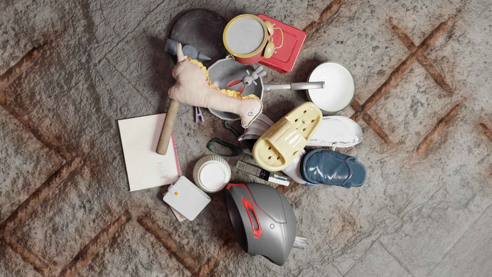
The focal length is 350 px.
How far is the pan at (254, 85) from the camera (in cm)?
101.9
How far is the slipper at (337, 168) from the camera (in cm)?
104.6
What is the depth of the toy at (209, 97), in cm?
95.0
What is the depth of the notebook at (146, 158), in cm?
102.8
